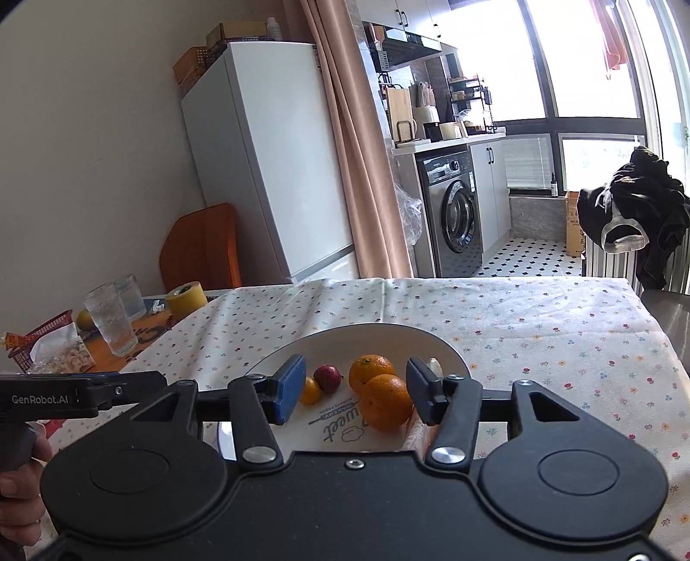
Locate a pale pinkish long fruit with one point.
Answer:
(434, 367)

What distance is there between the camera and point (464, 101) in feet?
7.59

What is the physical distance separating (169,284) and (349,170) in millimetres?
899

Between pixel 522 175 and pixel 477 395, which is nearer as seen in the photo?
pixel 477 395

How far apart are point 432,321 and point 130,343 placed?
20.44 inches

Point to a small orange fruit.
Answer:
(312, 391)

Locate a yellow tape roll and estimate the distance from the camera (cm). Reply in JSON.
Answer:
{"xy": [188, 298], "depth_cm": 55.2}

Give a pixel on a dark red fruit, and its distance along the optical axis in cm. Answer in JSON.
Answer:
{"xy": [328, 378], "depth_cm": 28.6}

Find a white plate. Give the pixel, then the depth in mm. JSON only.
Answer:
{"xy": [388, 335], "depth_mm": 312}

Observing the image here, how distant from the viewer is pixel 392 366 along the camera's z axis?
293 mm

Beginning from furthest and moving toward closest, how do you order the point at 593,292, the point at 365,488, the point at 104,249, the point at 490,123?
the point at 490,123 → the point at 104,249 → the point at 593,292 → the point at 365,488

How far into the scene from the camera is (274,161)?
0.99 meters

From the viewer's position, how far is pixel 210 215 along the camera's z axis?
3.893ft

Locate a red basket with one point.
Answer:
(39, 337)

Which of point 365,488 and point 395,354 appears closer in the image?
point 365,488

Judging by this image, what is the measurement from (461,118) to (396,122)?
120.3 centimetres

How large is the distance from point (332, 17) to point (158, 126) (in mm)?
879

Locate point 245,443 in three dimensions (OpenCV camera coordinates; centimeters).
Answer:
(-2.3, 3.3, 5.9)

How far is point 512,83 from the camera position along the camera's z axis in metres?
2.06

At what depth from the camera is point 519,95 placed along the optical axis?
2.07m

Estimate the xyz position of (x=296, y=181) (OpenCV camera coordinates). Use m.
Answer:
(-0.204, -0.358, 1.069)

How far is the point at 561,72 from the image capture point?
1.67 meters

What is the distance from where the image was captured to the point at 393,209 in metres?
1.31
